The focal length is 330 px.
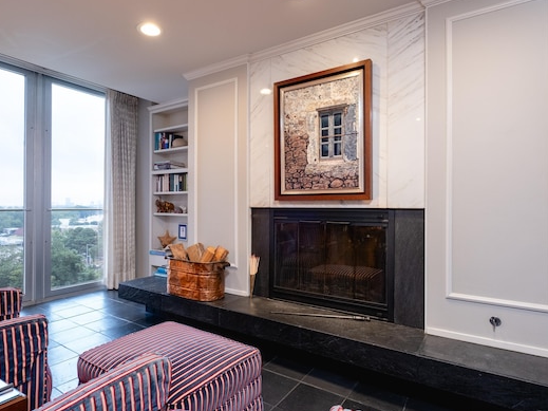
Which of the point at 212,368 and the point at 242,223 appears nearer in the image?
the point at 212,368

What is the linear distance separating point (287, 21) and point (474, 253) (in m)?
2.13

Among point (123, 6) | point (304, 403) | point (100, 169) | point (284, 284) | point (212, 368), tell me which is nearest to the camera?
point (212, 368)

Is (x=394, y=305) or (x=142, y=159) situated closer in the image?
(x=394, y=305)

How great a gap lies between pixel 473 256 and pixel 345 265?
0.89 m

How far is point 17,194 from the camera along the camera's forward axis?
11.8 feet

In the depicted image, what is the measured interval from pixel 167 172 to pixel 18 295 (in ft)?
8.31

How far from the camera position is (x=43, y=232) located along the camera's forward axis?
3793 mm

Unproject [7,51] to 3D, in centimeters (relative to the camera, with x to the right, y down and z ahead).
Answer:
(-247, -143, 299)

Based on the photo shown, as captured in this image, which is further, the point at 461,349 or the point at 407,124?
the point at 407,124

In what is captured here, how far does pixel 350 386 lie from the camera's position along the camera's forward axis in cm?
219

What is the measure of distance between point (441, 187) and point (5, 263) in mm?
4332

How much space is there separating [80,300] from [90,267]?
53 centimetres

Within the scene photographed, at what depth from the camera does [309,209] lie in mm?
2801

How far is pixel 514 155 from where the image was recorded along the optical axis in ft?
6.67

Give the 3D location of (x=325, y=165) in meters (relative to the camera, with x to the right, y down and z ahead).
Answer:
(0.42, -0.32, 2.68)

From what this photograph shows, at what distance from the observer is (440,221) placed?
223 centimetres

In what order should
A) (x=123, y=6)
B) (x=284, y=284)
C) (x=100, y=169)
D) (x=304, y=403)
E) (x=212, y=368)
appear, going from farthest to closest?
(x=100, y=169) → (x=284, y=284) → (x=123, y=6) → (x=304, y=403) → (x=212, y=368)

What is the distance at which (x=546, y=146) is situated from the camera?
1.95m

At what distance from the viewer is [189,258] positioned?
3.07 meters

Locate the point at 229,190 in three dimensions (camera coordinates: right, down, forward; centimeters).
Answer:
(-44, -14, 322)

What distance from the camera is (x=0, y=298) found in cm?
203

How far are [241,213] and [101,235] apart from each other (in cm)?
245
